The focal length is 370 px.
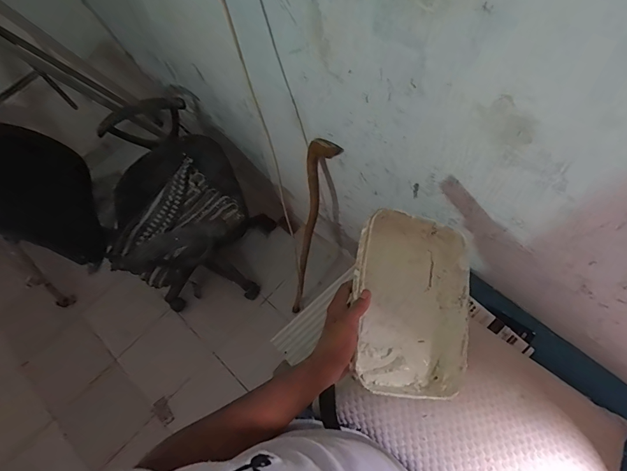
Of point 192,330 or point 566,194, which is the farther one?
point 192,330

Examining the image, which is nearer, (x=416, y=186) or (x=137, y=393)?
(x=416, y=186)

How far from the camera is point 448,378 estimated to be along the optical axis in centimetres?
58.1

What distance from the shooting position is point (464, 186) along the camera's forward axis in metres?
0.626

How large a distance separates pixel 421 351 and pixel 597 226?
12.22 inches

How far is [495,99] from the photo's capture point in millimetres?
451

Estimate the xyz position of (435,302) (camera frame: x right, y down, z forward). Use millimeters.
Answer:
(208, 114, 610)

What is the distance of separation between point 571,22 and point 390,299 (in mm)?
409

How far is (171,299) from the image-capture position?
1.763 metres

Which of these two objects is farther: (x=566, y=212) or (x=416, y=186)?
(x=416, y=186)

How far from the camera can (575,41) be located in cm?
33.6

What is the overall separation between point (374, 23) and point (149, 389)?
166.4 centimetres

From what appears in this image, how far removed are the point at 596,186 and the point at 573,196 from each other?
0.036 metres

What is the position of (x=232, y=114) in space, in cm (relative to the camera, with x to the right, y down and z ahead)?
(-26.7, -40.3, 126.5)

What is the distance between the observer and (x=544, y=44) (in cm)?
36.1

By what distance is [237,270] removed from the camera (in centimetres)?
171.4

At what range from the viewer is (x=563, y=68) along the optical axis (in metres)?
0.363

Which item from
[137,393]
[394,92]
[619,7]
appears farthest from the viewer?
[137,393]

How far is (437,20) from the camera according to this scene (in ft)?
1.418

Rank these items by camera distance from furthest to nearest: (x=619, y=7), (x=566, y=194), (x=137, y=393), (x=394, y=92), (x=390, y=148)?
1. (x=137, y=393)
2. (x=390, y=148)
3. (x=394, y=92)
4. (x=566, y=194)
5. (x=619, y=7)

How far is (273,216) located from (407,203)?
1.066 metres

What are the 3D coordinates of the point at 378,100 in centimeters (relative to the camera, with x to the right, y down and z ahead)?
(11.4, -23.2, 63.1)

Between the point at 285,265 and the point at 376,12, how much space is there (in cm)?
128.5
